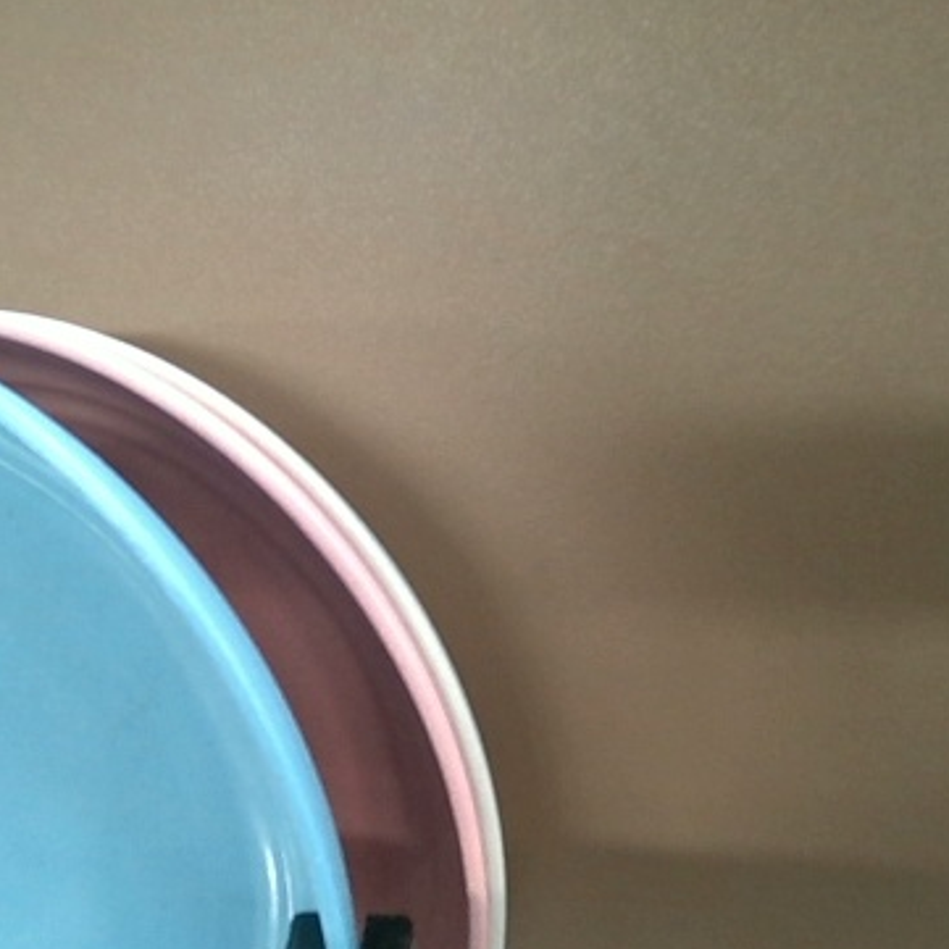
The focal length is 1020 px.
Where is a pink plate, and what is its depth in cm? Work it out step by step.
Pixel: (414, 766)
Endpoints: (26, 313), (505, 906)
Apparent span = sqrt((505 - 26)**2 + (906 - 313)**2) = 762 px
Physical span ~ 12.4 cm
Distance = focal length * physical span / apparent span = 1020 * 12.4 / 762 = 16.6 cm
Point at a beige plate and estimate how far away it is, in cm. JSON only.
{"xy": [466, 737], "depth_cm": 16.2}
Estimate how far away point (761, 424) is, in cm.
16.5
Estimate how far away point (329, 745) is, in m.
0.180
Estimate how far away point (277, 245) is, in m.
0.184
